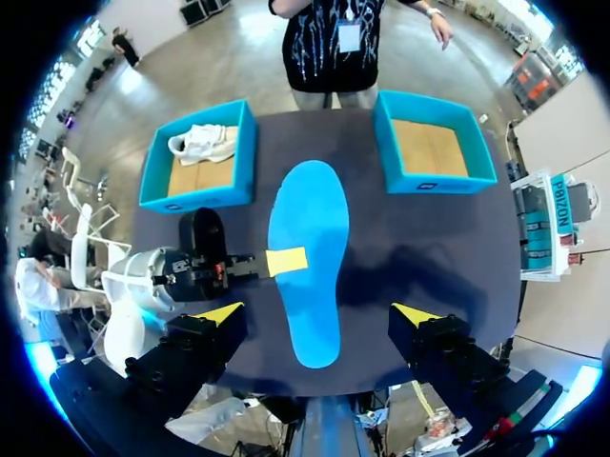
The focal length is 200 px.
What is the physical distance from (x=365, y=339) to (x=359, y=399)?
2.630 feet

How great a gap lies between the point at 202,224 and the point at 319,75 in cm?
64.9

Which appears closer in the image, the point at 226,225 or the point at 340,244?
the point at 340,244

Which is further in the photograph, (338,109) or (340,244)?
(338,109)

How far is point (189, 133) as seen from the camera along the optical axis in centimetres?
48.8

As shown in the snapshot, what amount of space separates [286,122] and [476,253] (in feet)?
2.67

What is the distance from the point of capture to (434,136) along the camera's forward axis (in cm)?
59.4

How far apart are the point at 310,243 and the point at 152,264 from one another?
0.21 meters

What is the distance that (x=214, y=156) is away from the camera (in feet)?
1.85

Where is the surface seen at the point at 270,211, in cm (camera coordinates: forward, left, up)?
(57.6, 14.2, 6.6)

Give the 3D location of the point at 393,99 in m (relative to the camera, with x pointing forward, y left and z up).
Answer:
(0.501, -0.237, 0.429)

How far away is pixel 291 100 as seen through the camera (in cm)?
150.0

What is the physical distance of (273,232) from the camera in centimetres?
21.7

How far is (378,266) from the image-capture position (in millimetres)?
553

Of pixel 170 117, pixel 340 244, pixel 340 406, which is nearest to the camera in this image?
pixel 340 244

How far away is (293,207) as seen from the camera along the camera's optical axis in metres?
0.22

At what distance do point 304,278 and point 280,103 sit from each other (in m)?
1.80

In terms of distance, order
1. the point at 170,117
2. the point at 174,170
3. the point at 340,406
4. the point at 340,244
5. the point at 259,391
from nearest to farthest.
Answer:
the point at 340,244 → the point at 259,391 → the point at 174,170 → the point at 340,406 → the point at 170,117

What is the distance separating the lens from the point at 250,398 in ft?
3.72

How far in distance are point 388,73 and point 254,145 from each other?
198.6 cm

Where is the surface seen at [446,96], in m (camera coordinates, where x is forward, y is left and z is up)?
(1.519, -1.449, 1.559)

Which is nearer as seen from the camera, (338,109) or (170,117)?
(338,109)

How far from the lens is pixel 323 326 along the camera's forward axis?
212 mm
